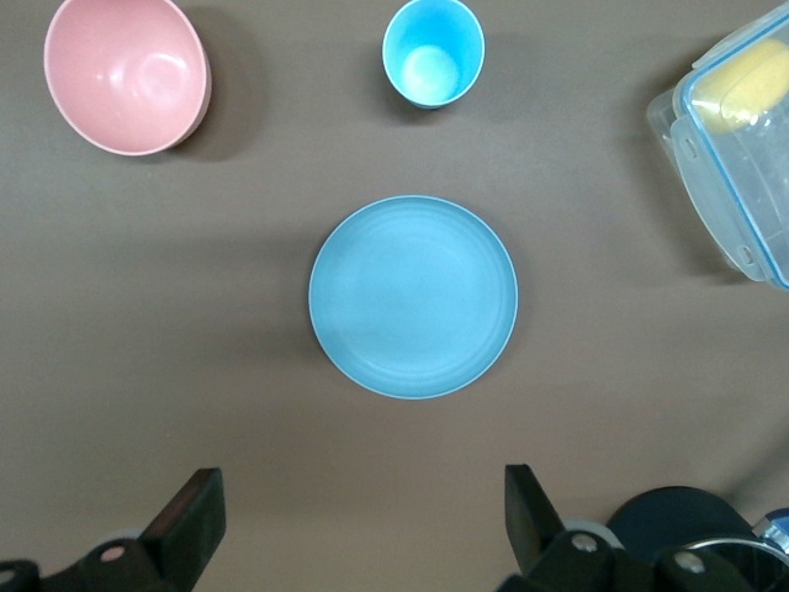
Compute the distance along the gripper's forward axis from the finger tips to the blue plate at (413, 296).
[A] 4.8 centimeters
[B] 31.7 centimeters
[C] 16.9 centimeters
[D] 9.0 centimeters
B
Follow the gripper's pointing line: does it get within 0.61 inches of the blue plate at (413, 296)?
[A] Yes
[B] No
B
